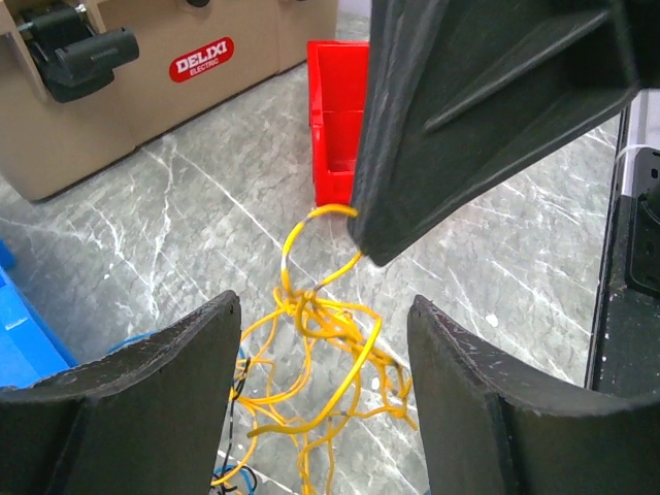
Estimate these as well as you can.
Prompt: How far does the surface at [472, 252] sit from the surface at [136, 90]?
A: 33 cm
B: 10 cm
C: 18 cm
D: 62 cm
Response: A

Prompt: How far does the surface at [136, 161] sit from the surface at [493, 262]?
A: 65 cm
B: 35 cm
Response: B

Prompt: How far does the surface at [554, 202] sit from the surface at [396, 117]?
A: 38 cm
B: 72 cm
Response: A

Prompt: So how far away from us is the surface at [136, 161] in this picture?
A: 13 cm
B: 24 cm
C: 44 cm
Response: C

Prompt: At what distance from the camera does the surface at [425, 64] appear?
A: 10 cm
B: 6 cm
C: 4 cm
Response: A

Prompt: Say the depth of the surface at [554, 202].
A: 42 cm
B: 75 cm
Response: A

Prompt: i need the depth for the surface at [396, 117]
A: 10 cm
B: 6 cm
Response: A

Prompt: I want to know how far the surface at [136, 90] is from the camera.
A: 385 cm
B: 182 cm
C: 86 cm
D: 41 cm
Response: D

